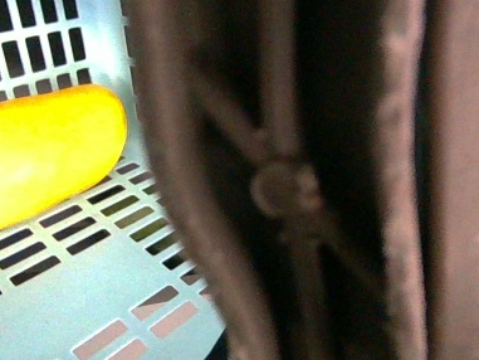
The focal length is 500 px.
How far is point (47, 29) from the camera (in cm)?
29.0
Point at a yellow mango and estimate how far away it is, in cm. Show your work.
Location: (22, 157)
Edges: (0, 102), (46, 211)
Size in pixels = √((46 - 0)² + (211 - 102)²) = 118 px
Actual size ≈ 6.4 cm
Distance from the camera = focal length × actual size / size in pixels = 500 × 6.4 / 118 = 27.1 cm
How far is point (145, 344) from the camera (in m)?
0.222
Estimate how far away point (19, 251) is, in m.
0.260
